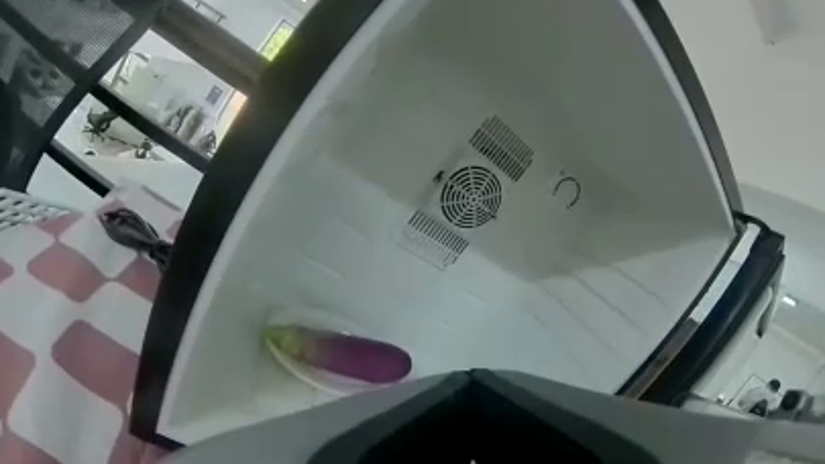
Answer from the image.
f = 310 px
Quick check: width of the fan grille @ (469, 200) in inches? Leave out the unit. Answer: 3.5
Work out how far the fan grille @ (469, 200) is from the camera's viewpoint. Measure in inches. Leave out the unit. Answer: 16.0
